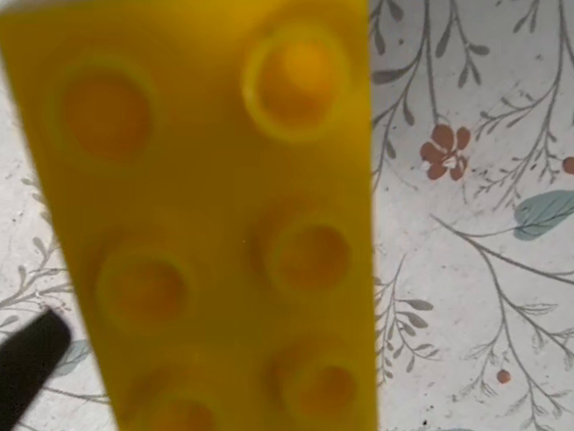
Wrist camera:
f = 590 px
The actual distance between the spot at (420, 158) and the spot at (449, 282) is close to 50 millimeters.
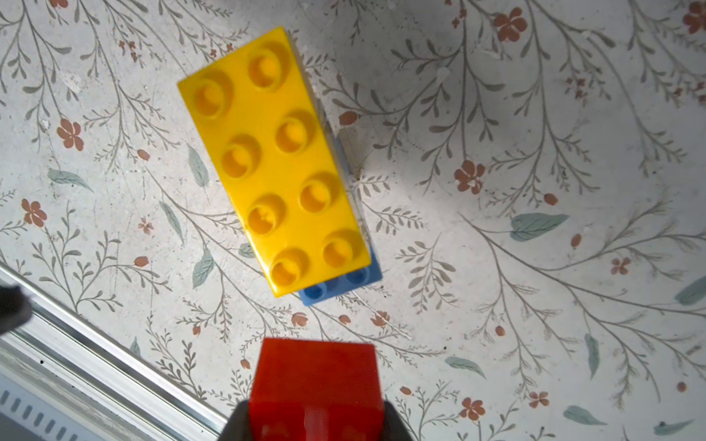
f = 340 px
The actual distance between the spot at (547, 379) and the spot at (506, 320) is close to 56 millimeters.
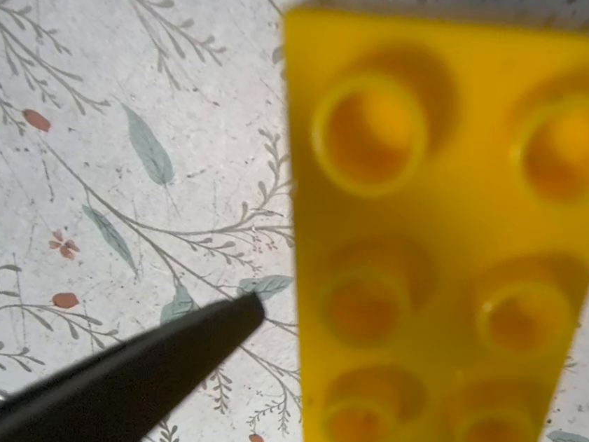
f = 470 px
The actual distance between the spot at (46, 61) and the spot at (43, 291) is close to 89 millimeters.
